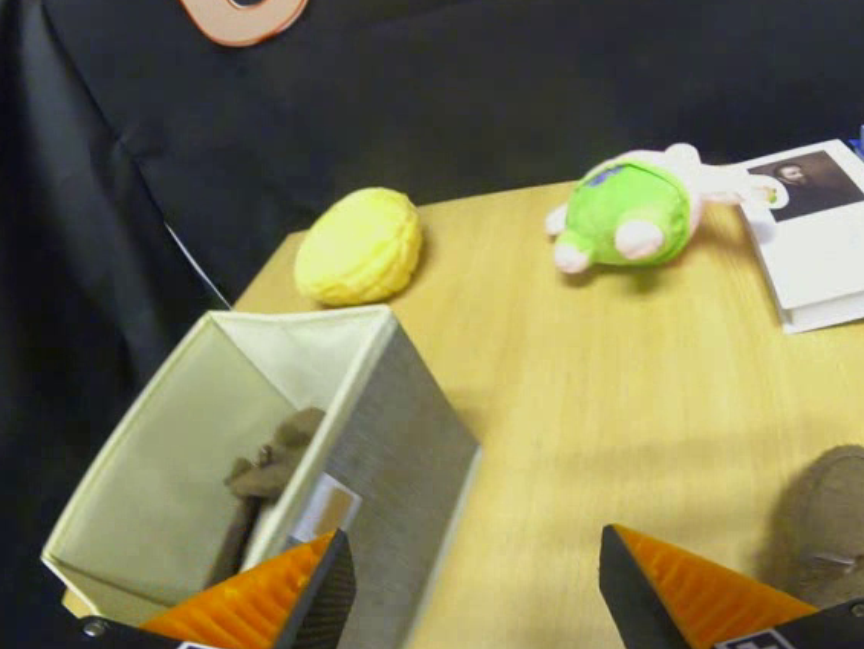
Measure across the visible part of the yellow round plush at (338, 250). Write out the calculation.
Real size ≈ 14.9 cm
Edge pixels: (293, 257), (422, 238)
Size in the image = √((422 − 293)² + (257 − 238)²) = 130 px
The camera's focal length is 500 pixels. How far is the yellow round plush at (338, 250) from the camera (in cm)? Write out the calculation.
Distance from the camera = focal length × real size ÷ size in the image = 500 × 14.9 ÷ 130 = 57.3 cm
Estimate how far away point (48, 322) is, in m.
0.655
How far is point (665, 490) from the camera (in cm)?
30.4
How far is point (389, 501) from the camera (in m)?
0.252
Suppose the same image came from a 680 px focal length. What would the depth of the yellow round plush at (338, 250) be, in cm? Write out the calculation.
Distance from the camera = focal length × real size ÷ size in the image = 680 × 14.9 ÷ 130 = 77.9 cm
